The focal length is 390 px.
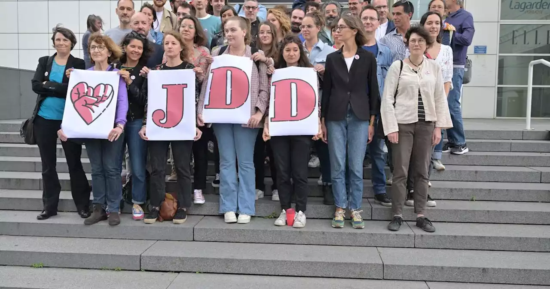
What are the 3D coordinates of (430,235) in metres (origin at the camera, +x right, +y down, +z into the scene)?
(1.72, 1.00, 4.35)

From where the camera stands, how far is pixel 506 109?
37.9 feet

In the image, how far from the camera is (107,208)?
16.1ft

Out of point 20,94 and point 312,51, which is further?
point 20,94

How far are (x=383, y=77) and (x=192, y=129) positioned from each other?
2.50 meters

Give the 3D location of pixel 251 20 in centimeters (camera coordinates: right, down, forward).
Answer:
(-37, -193, 616)

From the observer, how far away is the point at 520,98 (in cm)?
1158

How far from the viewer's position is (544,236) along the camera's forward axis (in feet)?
14.2

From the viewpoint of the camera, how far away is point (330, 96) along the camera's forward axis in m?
4.62

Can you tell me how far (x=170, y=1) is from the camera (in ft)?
24.5

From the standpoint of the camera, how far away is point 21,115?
980cm

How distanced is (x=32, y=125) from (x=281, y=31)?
3434 mm

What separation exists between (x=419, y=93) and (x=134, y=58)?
3.38m

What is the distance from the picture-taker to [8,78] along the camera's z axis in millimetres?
9445

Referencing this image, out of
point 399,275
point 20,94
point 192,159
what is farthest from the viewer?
point 20,94

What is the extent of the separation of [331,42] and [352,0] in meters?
1.25

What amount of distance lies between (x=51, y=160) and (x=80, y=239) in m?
1.06

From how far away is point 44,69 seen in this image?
15.7 feet

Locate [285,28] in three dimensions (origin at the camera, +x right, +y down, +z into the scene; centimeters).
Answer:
(16, -165, 563)

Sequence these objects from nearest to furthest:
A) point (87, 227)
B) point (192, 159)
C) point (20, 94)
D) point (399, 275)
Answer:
point (399, 275), point (87, 227), point (192, 159), point (20, 94)

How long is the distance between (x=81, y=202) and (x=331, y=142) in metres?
3.20

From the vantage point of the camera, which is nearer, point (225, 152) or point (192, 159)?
point (225, 152)

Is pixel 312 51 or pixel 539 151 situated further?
pixel 539 151
